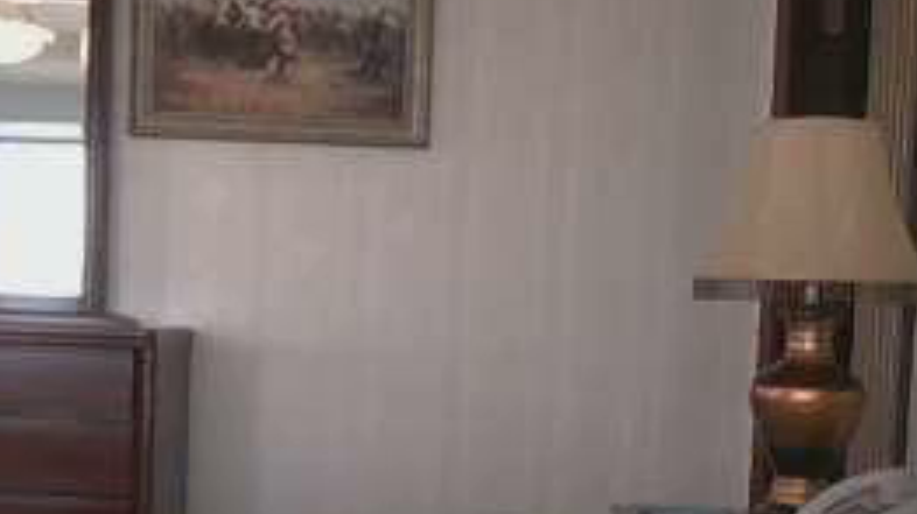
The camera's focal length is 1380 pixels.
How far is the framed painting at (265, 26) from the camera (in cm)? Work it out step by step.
Actual size ≈ 77.4 cm
Opposite edges: (133, 21), (427, 33)
Size in pixels = √((427 − 133)² + (33 − 21)²) = 294 px
Distance from the camera = focal length × actual size / size in pixels = 1380 × 77.4 / 294 = 363.3 cm
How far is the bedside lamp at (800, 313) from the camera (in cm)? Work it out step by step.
Actual size ≈ 56.7 cm
Opposite edges: (756, 423), (876, 128)
Size in pixels = √((876 − 756)² + (423 − 128)²) = 318 px
Distance from the camera = focal length × actual size / size in pixels = 1380 × 56.7 / 318 = 246.1 cm
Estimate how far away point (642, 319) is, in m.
3.754
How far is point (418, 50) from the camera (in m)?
3.661
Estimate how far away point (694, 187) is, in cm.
373.7
